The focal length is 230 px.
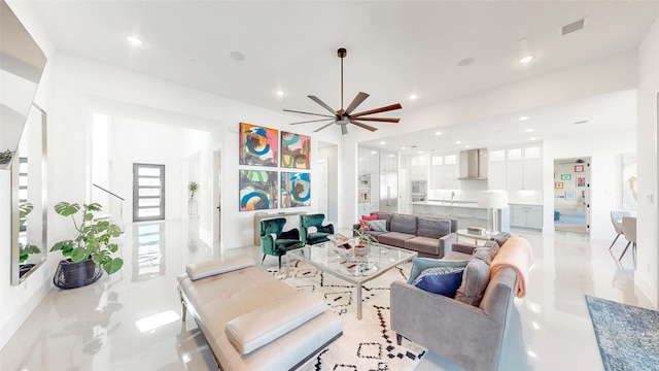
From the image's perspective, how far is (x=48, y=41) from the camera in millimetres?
3066

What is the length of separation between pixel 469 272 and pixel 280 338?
1.39m

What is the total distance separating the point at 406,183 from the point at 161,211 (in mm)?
9909

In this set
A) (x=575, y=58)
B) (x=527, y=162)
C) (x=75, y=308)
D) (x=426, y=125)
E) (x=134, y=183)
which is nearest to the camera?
(x=75, y=308)

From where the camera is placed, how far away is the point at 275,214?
5.53 meters

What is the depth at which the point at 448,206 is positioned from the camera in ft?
20.4

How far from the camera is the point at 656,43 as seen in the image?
2.64 metres

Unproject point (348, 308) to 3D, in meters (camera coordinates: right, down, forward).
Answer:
(0.21, 1.37, 2.56)

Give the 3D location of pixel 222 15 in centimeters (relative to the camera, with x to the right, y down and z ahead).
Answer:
(-120, -191, 260)

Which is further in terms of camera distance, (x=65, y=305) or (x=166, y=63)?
(x=166, y=63)

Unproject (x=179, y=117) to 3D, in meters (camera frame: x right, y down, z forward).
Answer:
(-3.06, -1.38, 4.70)

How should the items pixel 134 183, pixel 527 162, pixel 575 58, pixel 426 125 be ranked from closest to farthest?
1. pixel 575 58
2. pixel 426 125
3. pixel 527 162
4. pixel 134 183

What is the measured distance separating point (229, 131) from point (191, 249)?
8.89 ft

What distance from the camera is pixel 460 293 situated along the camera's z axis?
1755mm

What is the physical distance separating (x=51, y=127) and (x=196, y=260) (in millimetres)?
2861

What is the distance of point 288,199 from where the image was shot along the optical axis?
19.8ft

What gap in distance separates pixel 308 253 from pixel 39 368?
8.25 feet

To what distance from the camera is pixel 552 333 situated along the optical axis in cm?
215

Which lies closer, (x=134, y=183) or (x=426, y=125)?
(x=426, y=125)

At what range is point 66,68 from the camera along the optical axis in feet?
11.3

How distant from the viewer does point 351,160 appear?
7184 mm

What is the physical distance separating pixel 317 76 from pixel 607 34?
3809mm
